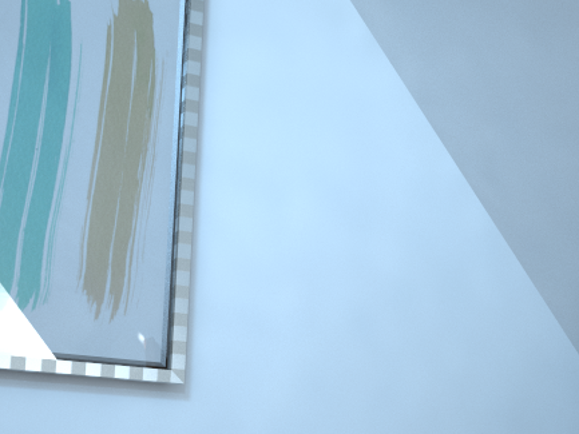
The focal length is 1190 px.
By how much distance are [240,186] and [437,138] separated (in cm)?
69

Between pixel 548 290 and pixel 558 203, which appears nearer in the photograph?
pixel 558 203

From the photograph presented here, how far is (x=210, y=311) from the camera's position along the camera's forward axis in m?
3.13

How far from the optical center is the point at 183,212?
3.13m

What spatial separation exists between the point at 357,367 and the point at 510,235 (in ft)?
2.22

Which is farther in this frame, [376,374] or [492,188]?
[492,188]

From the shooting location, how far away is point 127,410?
9.76 feet

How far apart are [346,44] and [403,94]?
0.74ft

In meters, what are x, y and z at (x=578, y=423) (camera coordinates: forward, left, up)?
(3.59, -0.89, -0.64)

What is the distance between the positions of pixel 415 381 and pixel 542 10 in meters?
1.09

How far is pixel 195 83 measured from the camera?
127 inches

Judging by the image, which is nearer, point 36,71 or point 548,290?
point 36,71

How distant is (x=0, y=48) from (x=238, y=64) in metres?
0.66

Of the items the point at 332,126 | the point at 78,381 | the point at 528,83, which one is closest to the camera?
the point at 78,381

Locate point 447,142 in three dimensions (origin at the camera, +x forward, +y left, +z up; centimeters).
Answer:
(358, -48, 23)

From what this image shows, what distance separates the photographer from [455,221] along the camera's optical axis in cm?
355

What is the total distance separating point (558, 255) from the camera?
11.4ft

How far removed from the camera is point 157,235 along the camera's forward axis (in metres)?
3.08

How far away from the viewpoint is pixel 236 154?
3275mm

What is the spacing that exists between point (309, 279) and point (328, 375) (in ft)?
0.89

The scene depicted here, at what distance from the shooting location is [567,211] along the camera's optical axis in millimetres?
3343

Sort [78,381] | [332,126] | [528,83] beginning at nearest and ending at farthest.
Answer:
[78,381], [528,83], [332,126]

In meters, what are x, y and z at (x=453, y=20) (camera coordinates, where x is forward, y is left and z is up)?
(3.28, -0.45, 0.54)
